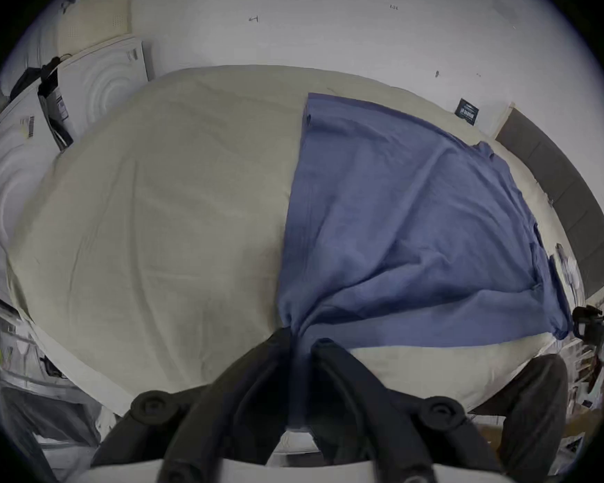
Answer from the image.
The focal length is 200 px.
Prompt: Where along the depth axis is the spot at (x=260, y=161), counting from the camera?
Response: About 0.20 m from the camera.

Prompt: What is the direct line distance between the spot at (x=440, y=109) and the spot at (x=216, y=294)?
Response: I'd say 1.18 m.

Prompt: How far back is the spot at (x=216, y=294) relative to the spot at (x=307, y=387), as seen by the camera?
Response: My estimate is 0.05 m.

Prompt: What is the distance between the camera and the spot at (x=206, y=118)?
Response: About 0.26 m from the camera.

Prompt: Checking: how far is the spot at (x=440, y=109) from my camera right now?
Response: About 0.68 m from the camera.

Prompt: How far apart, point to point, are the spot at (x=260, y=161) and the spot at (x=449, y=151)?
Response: I'd say 0.36 m.

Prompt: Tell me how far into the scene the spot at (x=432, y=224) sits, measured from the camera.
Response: Roughly 0.18 m from the viewpoint.

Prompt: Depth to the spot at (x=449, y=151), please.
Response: The depth is 0.29 m.

